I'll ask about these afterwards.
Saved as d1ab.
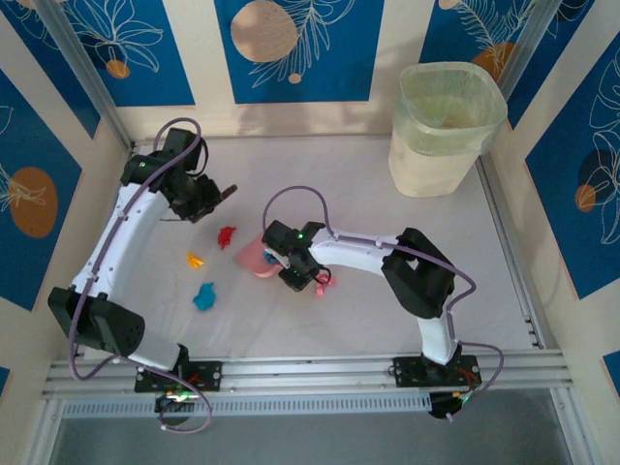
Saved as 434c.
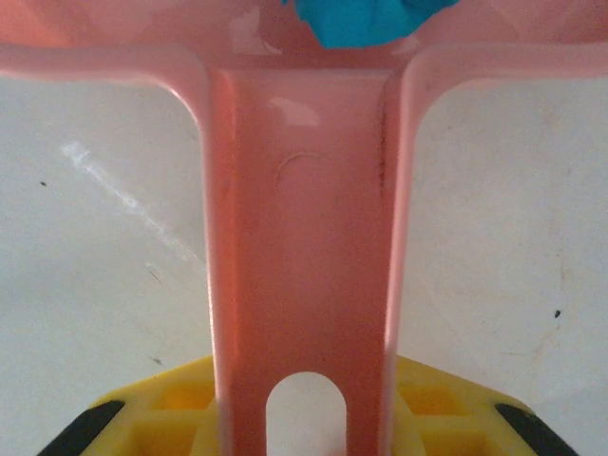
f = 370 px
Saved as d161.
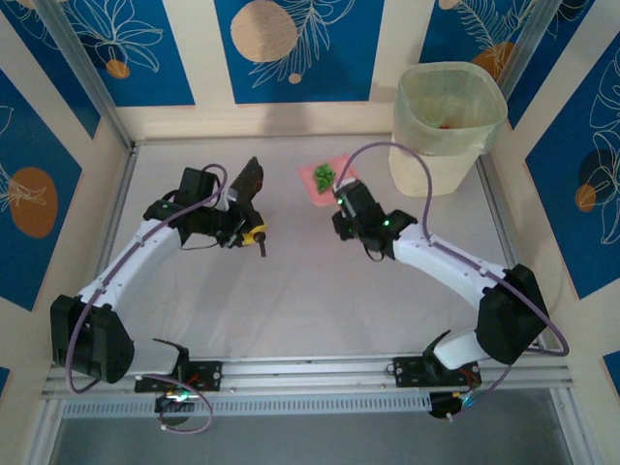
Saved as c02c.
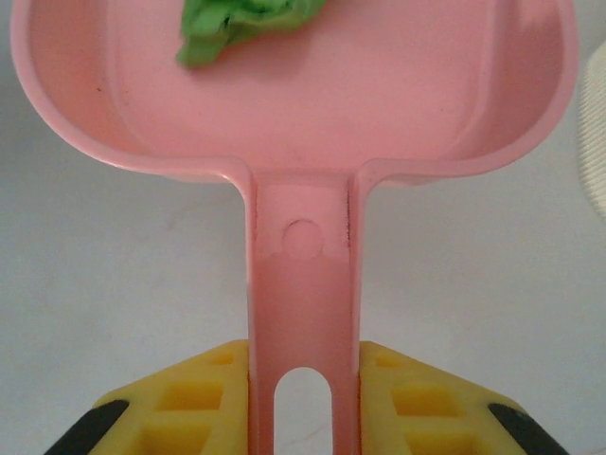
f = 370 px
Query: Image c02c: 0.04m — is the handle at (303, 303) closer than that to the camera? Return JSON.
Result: {"estimate": false}
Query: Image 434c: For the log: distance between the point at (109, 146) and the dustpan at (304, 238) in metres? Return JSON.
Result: {"estimate_m": 0.067}
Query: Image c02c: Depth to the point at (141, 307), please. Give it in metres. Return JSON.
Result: {"estimate_m": 0.238}
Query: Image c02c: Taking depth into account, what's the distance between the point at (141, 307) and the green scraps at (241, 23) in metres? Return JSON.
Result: {"estimate_m": 0.187}
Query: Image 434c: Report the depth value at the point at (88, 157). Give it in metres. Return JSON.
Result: {"estimate_m": 0.096}
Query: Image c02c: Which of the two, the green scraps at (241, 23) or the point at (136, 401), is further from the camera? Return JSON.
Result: {"estimate": "green scraps at (241, 23)"}
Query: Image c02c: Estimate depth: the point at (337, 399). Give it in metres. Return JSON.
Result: {"estimate_m": 0.074}
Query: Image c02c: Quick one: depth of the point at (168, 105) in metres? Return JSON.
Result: {"estimate_m": 0.115}
